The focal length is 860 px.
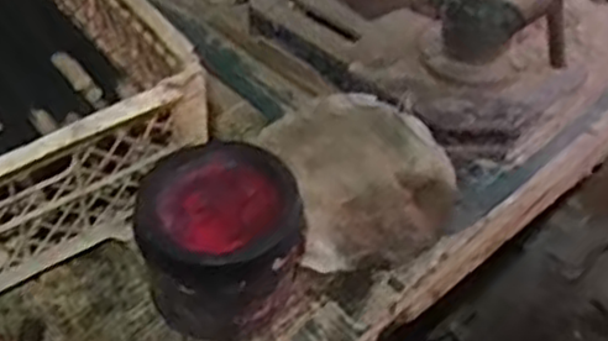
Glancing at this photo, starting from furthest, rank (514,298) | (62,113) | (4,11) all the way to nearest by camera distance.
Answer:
(514,298), (4,11), (62,113)

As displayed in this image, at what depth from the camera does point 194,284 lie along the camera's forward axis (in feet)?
1.783

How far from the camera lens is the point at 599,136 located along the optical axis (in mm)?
747

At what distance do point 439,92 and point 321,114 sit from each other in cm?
9.8

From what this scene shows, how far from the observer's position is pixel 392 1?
742 millimetres

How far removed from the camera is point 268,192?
57.4 cm

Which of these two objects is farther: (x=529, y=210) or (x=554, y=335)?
(x=554, y=335)

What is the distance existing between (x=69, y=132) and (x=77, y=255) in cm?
13.4

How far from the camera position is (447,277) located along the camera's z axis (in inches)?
26.45

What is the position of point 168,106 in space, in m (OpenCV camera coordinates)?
(-0.096, -0.045, 0.601)

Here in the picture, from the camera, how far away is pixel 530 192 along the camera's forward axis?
0.705 meters

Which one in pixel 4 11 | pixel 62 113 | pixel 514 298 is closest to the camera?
pixel 62 113

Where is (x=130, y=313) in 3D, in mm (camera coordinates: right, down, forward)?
(-124, 102, 612)

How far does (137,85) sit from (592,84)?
369 mm

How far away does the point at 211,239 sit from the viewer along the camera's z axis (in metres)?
0.553

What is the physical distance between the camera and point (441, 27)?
0.749 meters

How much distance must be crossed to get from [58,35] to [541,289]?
0.653 metres

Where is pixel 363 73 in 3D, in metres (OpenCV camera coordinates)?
(0.050, -0.083, 0.740)

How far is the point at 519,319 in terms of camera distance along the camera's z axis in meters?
1.135

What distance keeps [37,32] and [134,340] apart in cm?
29.5

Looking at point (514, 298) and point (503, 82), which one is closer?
point (503, 82)

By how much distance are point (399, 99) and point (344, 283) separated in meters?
0.166

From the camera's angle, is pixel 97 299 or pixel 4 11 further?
pixel 4 11
